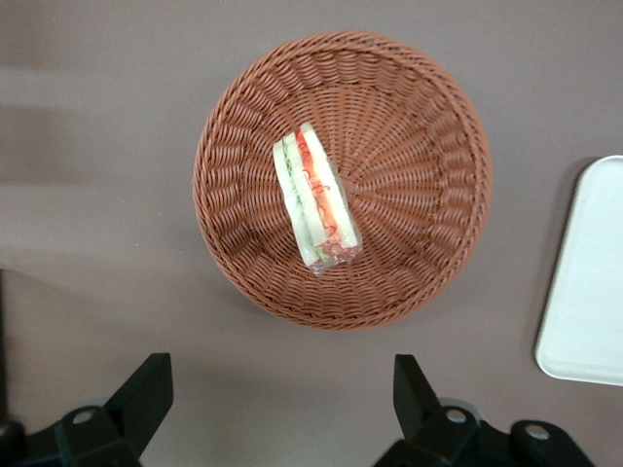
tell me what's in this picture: a wrapped sandwich sits in a round brown wicker basket on a grey surface, with part of a white tray on the right and black gripper parts along the bottom.
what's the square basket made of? it's round, and looks like woven wicker
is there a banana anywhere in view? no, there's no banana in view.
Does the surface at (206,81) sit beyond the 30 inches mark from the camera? no
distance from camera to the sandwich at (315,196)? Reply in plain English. About 12.9 inches.
